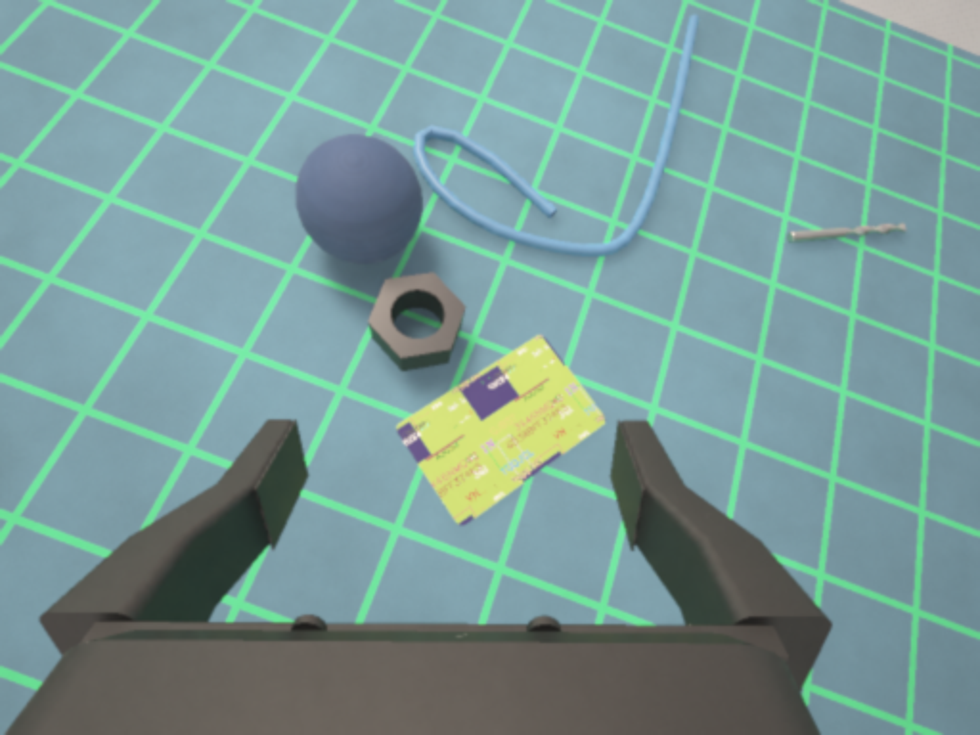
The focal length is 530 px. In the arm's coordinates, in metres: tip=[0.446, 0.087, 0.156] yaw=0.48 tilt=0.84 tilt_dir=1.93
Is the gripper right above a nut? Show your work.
Nut: pixel (408, 299)
Where the gripper would land if it went straight down: (441, 486)
Error right in the picture ≈ -0.019 m
Error up in the picture ≈ 0.084 m
Picture right, in the arm's axes = (cos(yaw), sin(yaw)) = (cos(0.48), sin(0.48)) = (0.887, 0.462)
Picture up, in the arm's axes = (-sin(yaw), cos(yaw)) = (-0.462, 0.887)
Move = error right × picture right + error up × picture up = -0.019 × (0.887, 0.462) + 0.084 × (-0.462, 0.887) = (-0.056, 0.066) m
New position = tip + move = (0.446, 0.087) + (-0.056, 0.066) = (0.390, 0.153) m
Distance to move = √((-0.056)² + 0.066²) = 0.087 m
Lined up (within 0.02 m)? 0.087 ≥ 0.02, so no
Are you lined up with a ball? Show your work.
Ball: pixel (358, 200)
Where the gripper would land if it went straight down: (441, 486)
Error right in the picture ≈ -0.039 m
Error up in the picture ≈ 0.108 m
Picture right, in the arm's axes = (cos(yaw), sin(yaw)) = (cos(0.48), sin(0.48)) = (0.887, 0.462)
Picture up, in the arm's axes = (-sin(yaw), cos(yaw)) = (-0.462, 0.887)
Move = error right × picture right + error up × picture up = -0.039 × (0.887, 0.462) + 0.108 × (-0.462, 0.887) = (-0.084, 0.078) m
New position = tip + move = (0.446, 0.087) + (-0.084, 0.078) = (0.362, 0.165) m
Distance to move = √((-0.084)² + 0.078²) = 0.115 m
Lined up (within 0.02 m)? 0.115 ≥ 0.02, so no
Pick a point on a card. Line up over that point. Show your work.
Card: pixel (500, 427)
Where the gripper would land if it went straight down: (441, 486)
Error right in the picture ≈ 0.026 m
Error up in the picture ≈ 0.027 m
Picture right, in the arm's axes = (cos(yaw), sin(yaw)) = (cos(0.48), sin(0.48)) = (0.887, 0.462)
Picture up, in the arm's axes = (-sin(yaw), cos(yaw)) = (-0.462, 0.887)
Move = error right × picture right + error up × picture up = 0.026 × (0.887, 0.462) + 0.027 × (-0.462, 0.887) = (0.011, 0.036) m
New position = tip + move = (0.446, 0.087) + (0.011, 0.036) = (0.457, 0.123) m
Distance to move = √(0.011² + 0.036²) = 0.038 m
Lined up before moving (within 0.02 m)? 0.038 ≥ 0.02, so no
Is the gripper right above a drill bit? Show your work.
Drill bit: pixel (843, 232)
Where the gripper would land if it went straight down: (441, 486)
Error right in the picture ≈ 0.225 m
Error up in the picture ≈ 0.146 m
Picture right, in the arm's axes = (cos(yaw), sin(yaw)) = (cos(0.48), sin(0.48)) = (0.887, 0.462)
Picture up, in the arm's axes = (-sin(yaw), cos(yaw)) = (-0.462, 0.887)
Move = error right × picture right + error up × picture up = 0.225 × (0.887, 0.462) + 0.146 × (-0.462, 0.887) = (0.132, 0.233) m
New position = tip + move = (0.446, 0.087) + (0.132, 0.233) = (0.578, 0.320) m
Distance to move = √(0.132² + 0.233²) = 0.268 m
Lined up (within 0.02 m)? 0.268 ≥ 0.02, so no
